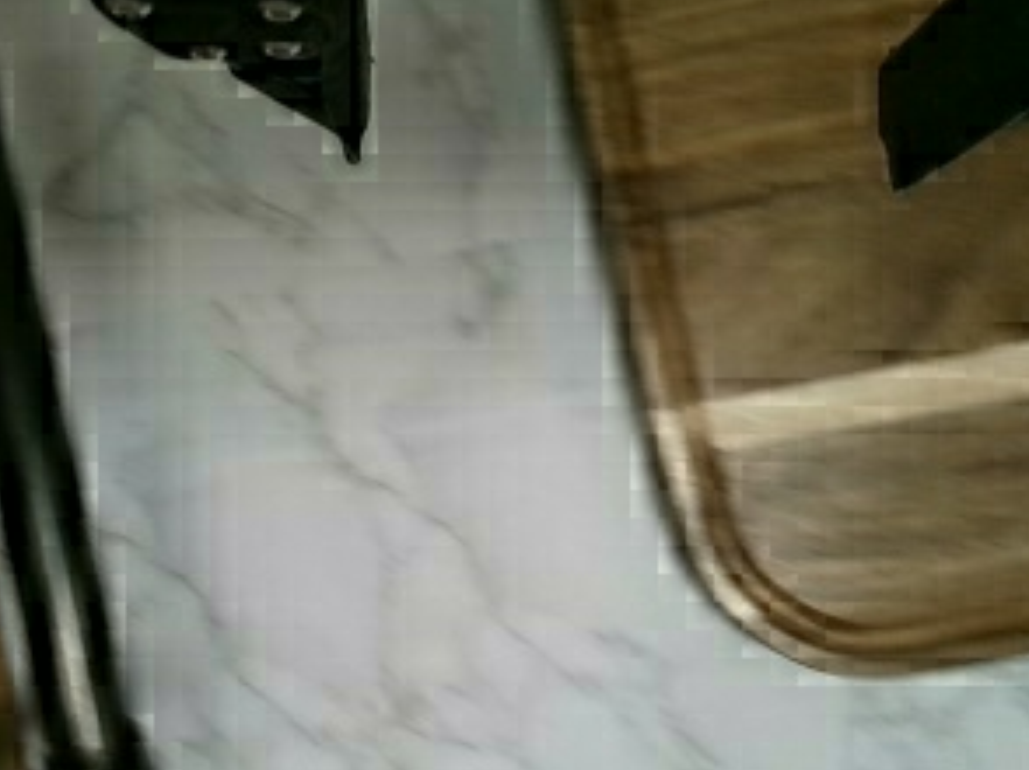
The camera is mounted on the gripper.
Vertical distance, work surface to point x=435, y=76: 0.000 metres.
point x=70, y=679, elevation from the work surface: 0.084 metres.
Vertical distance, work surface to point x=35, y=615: 0.082 metres.
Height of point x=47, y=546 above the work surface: 0.081 metres.
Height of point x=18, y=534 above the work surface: 0.081 metres.
